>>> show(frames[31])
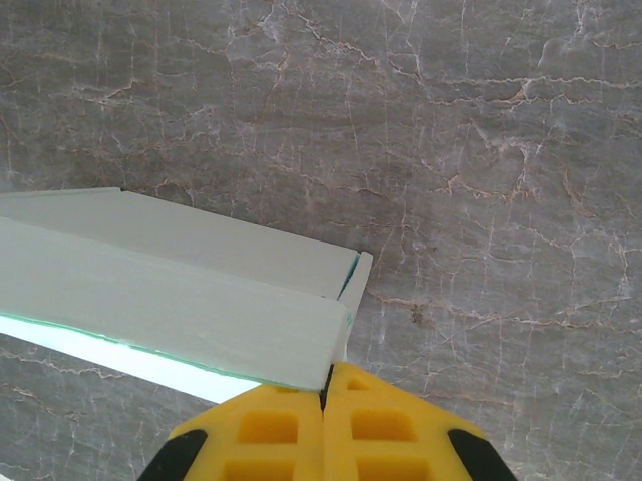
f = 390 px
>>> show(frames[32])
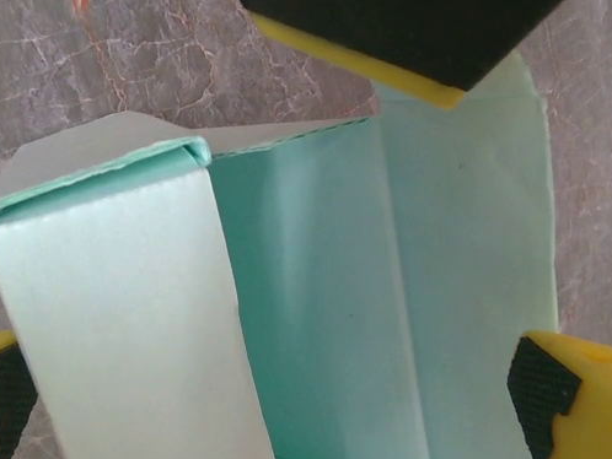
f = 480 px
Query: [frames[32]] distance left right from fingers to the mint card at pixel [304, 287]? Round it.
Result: 1 cm to the right
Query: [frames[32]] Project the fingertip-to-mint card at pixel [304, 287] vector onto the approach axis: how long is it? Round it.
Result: about 6 cm
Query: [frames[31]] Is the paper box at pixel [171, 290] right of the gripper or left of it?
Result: left
